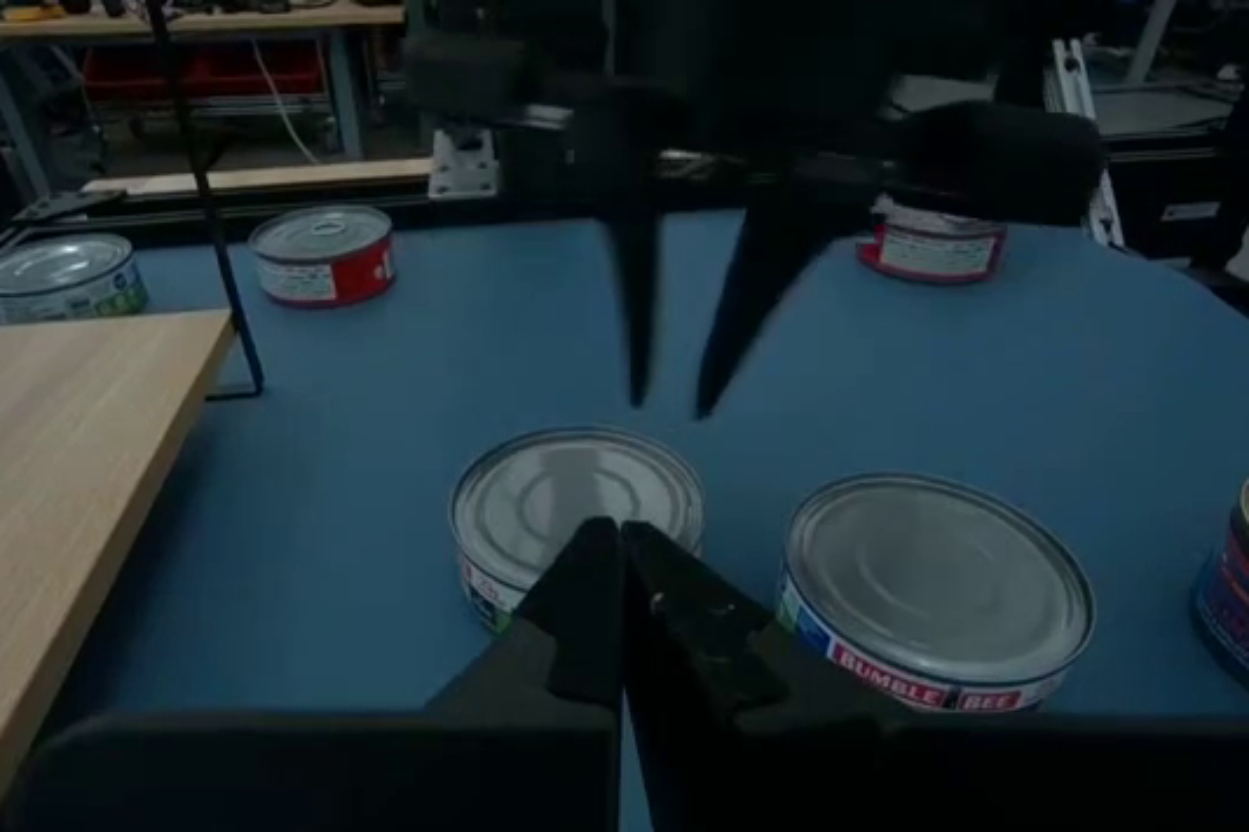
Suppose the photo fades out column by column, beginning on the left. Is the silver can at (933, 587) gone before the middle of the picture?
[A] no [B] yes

[A] no

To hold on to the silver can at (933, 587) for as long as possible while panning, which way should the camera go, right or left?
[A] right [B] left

[A] right

